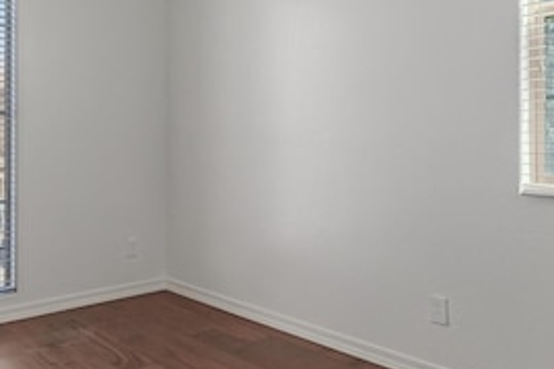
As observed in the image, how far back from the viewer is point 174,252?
15.0ft

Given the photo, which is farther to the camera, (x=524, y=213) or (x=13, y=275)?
(x=13, y=275)

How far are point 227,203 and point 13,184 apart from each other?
4.43 feet

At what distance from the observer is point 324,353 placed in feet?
11.3

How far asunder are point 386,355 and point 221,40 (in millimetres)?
2125

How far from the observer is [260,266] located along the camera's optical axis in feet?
12.9

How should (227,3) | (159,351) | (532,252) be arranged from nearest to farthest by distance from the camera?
1. (532,252)
2. (159,351)
3. (227,3)

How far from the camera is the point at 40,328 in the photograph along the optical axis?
3621 mm

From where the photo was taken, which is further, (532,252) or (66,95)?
(66,95)

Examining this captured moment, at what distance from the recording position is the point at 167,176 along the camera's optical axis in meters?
4.55

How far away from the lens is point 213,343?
3.52 metres

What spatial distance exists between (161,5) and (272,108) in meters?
1.33

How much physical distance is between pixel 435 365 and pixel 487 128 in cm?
111

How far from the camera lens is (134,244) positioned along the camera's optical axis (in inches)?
173

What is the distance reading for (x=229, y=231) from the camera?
13.5 feet

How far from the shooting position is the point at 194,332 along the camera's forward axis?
368 centimetres

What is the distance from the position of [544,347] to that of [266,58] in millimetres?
2064

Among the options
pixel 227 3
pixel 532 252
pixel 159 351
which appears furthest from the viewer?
pixel 227 3

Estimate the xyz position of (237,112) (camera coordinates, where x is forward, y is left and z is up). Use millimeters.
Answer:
(3997, 261, 463)

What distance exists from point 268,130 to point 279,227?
58 cm

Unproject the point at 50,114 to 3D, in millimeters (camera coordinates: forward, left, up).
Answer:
(3865, 1449, 445)

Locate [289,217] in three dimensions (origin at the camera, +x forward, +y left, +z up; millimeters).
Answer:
(3732, -54, -182)

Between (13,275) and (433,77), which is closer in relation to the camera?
(433,77)
